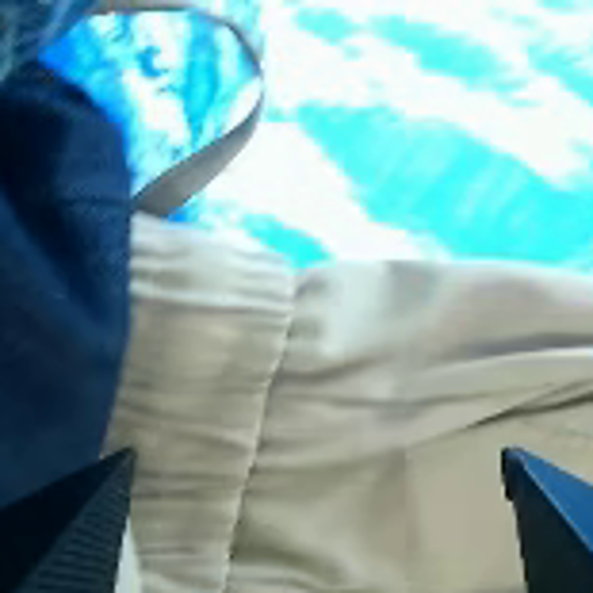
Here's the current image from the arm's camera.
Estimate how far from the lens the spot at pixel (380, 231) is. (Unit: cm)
30.2
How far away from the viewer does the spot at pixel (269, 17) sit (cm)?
28.1
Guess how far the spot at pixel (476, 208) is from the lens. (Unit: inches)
12.0
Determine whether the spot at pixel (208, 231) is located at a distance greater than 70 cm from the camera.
No.
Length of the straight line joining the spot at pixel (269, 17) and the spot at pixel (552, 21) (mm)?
91
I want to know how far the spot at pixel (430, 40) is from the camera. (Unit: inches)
11.4
